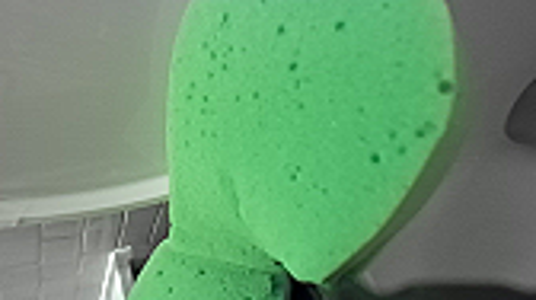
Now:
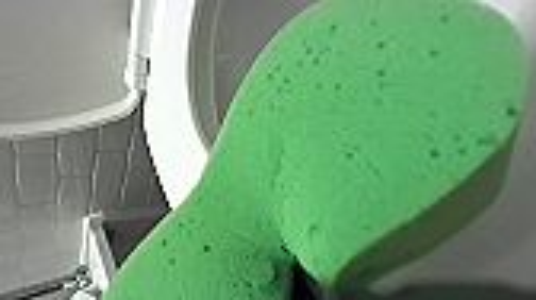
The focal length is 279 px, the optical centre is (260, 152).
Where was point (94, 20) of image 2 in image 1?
[172, 56]
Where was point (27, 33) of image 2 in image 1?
[71, 72]
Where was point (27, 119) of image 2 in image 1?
[59, 193]
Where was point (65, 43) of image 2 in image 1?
[125, 87]
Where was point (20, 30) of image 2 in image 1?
[63, 67]
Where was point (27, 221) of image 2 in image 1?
[48, 256]
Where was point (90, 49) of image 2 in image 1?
[161, 97]
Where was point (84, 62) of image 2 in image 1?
[149, 114]
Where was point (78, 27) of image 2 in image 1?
[147, 64]
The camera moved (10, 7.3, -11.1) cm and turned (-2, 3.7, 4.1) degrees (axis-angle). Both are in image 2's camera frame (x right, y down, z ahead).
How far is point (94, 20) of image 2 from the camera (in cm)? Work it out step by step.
Same point in image 1: (172, 56)
Lens distortion: small
Corrected for the turn = (172, 56) rotated by (2, -3.7, -4.1) degrees = (143, 50)
Parallax in x = 143 - 94 = 49 px
Pixels from centre = 143 - 260 = -117 px
Depth = (focal length · move right - pixels from centre · move ahead) / parallax = (279 · 10 - (-117) · (-11.1)) / 49 = (2790 - 1298.7) / 49 = 1491.3 / 49 = 30.4 cm
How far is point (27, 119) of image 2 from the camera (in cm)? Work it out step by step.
Same point in image 1: (59, 193)
Lens distortion: small
Corrected for the turn = (59, 193) rotated by (2, -3.7, -4.1) degrees = (35, 200)
Parallax in y = 200 - 119 = 81 px
Pixels from centre = 200 - 152 = 48 px
Depth = (focal length · move down - pixels from centre · move ahead) / parallax = (279 · 7.3 - 48 · (-11.1)) / 81 = (2036.7 - (-532.8)) / 81 = 2569.5 / 81 = 31.7 cm
